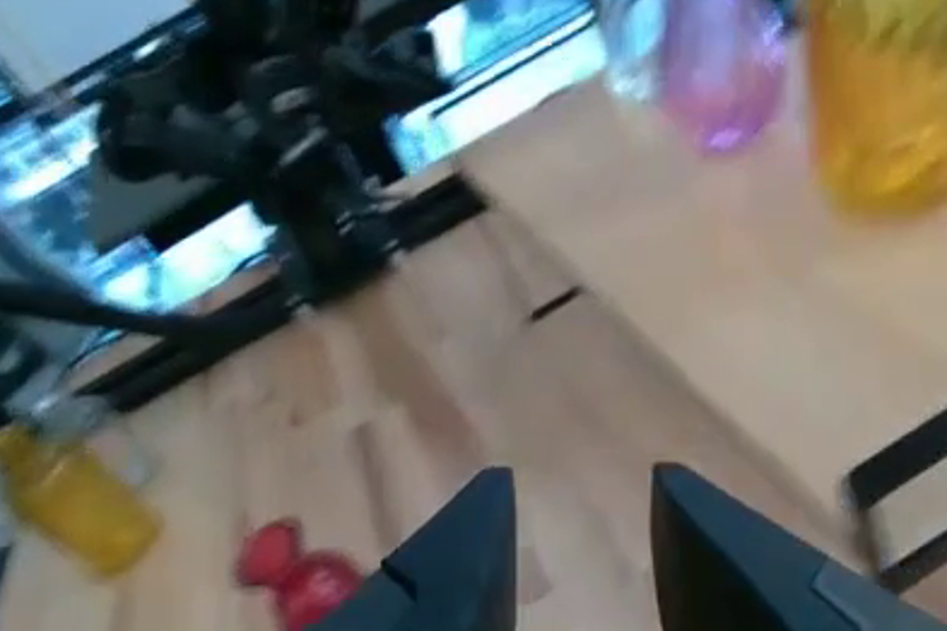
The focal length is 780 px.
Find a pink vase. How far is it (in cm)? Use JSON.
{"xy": [721, 46], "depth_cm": 36.5}
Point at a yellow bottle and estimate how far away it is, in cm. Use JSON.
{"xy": [904, 136], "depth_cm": 28.0}
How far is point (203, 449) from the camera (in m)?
0.67
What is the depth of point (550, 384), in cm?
54.7
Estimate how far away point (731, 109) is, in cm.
37.8
